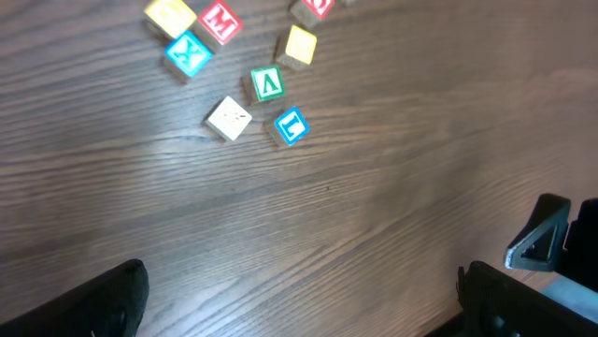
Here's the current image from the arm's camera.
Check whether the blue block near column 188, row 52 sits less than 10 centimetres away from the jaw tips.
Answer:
No
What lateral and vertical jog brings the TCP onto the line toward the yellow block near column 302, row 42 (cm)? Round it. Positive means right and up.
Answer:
0, 5
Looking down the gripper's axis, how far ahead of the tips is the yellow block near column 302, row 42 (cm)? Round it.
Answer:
27
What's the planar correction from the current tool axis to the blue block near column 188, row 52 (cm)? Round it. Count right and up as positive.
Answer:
-10, 5
